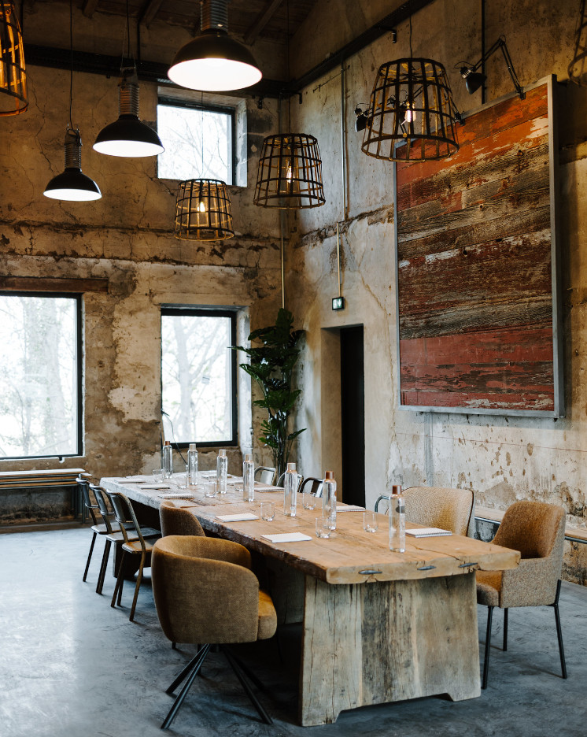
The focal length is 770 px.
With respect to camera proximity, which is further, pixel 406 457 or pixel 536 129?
pixel 406 457

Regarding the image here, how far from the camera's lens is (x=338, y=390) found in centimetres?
894

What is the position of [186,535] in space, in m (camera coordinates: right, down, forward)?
(-0.54, 0.85, 3.90)

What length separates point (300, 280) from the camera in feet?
31.0

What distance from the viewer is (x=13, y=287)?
8422 millimetres

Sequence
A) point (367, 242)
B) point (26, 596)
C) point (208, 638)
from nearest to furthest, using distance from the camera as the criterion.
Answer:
point (208, 638)
point (26, 596)
point (367, 242)

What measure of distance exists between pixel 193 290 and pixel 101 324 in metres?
1.19

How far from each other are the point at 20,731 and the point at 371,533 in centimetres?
183

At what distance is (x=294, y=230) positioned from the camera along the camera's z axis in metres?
9.66

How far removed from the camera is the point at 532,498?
5.93 metres

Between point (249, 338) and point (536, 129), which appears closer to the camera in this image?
point (536, 129)

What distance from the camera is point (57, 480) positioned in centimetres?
820

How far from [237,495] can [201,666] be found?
1526 mm

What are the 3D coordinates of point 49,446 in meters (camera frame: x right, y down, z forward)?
(-2.78, 0.88, 8.72)

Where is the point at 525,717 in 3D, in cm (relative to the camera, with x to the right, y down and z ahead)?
(100, 151, 332)

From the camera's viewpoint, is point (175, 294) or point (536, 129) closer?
point (536, 129)

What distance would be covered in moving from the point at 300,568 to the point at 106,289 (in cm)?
618

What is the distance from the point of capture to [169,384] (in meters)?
9.45

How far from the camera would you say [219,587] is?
3.21 metres

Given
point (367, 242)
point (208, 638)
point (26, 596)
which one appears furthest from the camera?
point (367, 242)

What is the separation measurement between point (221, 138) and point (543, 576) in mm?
7529

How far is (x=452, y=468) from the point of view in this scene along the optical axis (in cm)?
680

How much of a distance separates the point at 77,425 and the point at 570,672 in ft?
20.8
